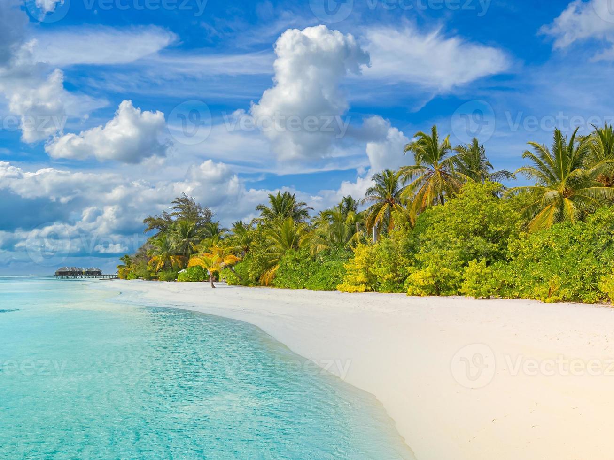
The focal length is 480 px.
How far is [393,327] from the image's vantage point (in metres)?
12.0

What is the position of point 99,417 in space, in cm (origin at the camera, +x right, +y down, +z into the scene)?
(-291, 265, 695)

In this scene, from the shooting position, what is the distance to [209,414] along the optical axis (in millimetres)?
6756

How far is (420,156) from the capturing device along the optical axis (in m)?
29.6

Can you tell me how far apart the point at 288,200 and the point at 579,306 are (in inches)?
1244

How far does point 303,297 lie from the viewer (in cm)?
2236

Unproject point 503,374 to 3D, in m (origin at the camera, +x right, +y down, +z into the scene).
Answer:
(2.94, 2.16, 7.01)

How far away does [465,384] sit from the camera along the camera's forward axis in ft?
22.2

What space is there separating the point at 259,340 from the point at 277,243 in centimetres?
1971

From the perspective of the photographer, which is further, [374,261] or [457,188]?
[457,188]

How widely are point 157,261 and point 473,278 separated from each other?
42.3 meters

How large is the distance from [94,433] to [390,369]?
4.58m

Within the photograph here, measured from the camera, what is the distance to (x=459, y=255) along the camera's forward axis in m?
18.0

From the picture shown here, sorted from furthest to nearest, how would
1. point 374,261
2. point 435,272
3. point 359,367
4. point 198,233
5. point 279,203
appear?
1. point 198,233
2. point 279,203
3. point 374,261
4. point 435,272
5. point 359,367

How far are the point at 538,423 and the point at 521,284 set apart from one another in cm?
1119

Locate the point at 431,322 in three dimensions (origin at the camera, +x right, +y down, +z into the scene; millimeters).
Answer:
(3176, 2350, 12058)

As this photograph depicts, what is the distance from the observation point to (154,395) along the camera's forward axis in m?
8.01

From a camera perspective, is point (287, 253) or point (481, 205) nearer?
point (481, 205)

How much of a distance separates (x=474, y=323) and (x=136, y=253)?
59.0 m

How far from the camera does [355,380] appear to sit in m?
7.99

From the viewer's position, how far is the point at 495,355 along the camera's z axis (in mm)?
8070

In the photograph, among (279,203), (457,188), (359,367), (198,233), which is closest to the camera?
(359,367)

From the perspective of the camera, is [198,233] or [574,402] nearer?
[574,402]
